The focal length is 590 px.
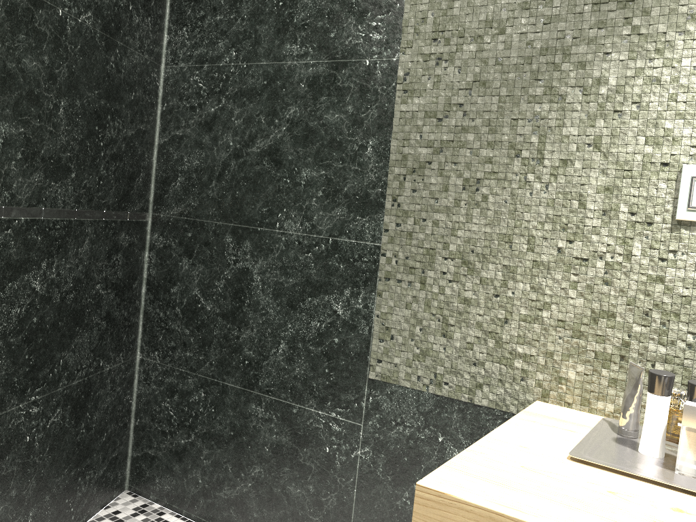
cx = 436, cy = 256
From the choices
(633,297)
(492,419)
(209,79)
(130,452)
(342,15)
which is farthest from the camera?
(130,452)

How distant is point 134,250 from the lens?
7.09 ft

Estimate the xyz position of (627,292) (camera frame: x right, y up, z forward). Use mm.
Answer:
(462, -87, 1441)

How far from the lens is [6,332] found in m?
1.56

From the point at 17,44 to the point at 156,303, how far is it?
1022mm

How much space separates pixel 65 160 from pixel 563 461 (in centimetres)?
159

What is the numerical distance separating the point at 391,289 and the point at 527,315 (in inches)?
16.6

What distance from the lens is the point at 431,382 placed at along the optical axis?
1.69m

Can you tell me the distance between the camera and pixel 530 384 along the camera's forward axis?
1.55 metres

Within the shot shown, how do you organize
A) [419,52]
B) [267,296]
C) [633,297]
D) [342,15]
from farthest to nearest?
[267,296]
[342,15]
[419,52]
[633,297]

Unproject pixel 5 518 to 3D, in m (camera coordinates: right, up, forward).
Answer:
(-1.19, -0.72, 1.64)

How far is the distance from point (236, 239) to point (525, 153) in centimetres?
106

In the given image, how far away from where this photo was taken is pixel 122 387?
2187 mm

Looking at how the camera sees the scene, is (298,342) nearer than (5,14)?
No

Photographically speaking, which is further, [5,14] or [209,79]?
[209,79]

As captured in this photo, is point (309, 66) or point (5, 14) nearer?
point (5, 14)

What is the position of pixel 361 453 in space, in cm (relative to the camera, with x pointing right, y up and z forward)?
(-23, -60, 180)

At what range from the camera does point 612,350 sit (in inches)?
57.4

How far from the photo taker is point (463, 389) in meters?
1.64

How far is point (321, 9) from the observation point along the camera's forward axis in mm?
1876

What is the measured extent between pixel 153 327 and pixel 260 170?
2.52 ft

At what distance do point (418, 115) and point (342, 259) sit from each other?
497 mm

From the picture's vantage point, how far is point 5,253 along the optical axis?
1.53 m
